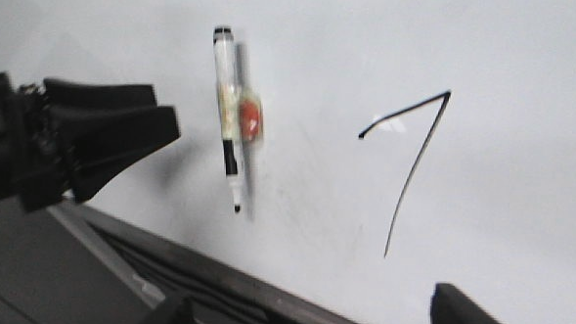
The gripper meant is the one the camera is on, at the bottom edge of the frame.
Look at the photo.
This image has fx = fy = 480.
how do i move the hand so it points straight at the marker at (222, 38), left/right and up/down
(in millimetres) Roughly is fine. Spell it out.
sixty-one millimetres left; fifty-two millimetres up
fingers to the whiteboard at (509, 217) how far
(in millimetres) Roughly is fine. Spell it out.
one hundred eighty-three millimetres
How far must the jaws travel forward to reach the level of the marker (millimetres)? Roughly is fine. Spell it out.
two hundred seventy-five millimetres
